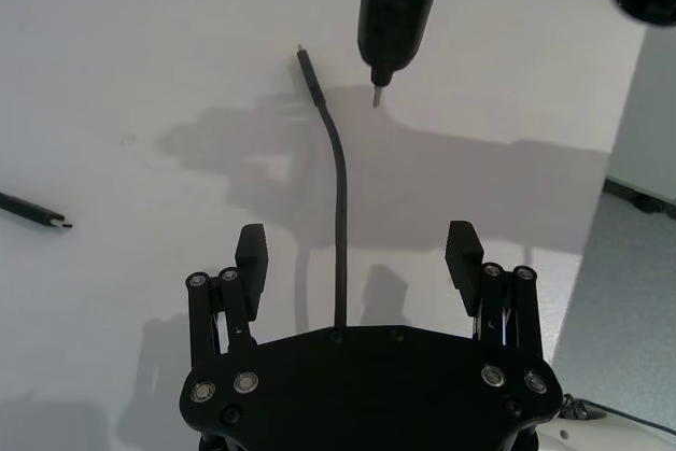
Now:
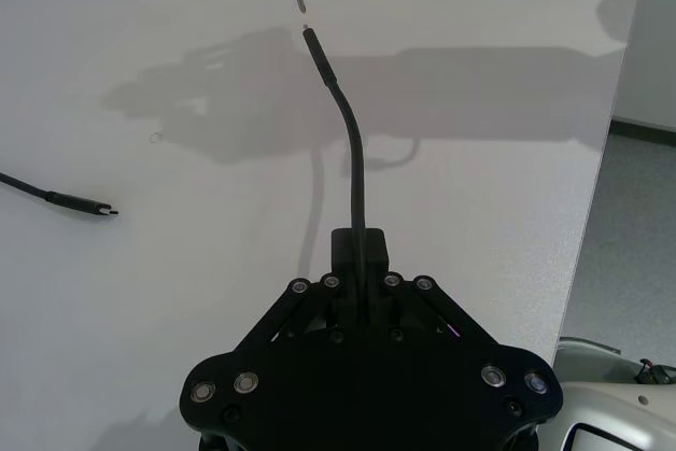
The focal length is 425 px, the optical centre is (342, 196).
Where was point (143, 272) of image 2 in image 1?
[96, 299]
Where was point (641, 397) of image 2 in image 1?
[562, 432]
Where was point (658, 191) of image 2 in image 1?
[595, 234]
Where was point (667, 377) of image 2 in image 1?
[585, 412]
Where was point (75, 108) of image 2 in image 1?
[34, 95]
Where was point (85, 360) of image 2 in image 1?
[12, 398]
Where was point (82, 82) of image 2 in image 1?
[44, 66]
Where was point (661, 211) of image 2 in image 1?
[596, 254]
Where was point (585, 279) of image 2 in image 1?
hidden
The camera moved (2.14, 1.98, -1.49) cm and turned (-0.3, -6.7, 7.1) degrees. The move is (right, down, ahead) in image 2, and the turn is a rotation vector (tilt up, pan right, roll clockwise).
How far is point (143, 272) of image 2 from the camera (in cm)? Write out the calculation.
Match in image 1: (96, 299)
Lens distortion: small
Corrected for the turn = (96, 299) rotated by (0.3, 6.7, -7.1) degrees = (172, 316)
Shift in y = 316 - 272 = 44 px
Pixels from centre = 316 - 196 = 120 px
Depth = (focal length · move down - pixels from centre · move ahead) / shift = (425 · 1.98 - 120 · (-1.49)) / 44 = (841.5 - (-178.8)) / 44 = 1020.3 / 44 = 23.2 cm
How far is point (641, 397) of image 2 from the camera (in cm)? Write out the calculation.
Match in image 1: (562, 432)
Lens distortion: small
Corrected for the turn = (562, 432) rotated by (0.3, 6.7, -7.1) degrees = (659, 413)
Shift in x = 659 - 641 = 18 px
Pixels from centre = 659 - 342 = 317 px
Depth = (focal length · move right - pixels from centre · move ahead) / shift = (425 · 2.14 - 317 · (-1.49)) / 18 = (909.5 - (-472.33)) / 18 = 1381.83 / 18 = 76.8 cm
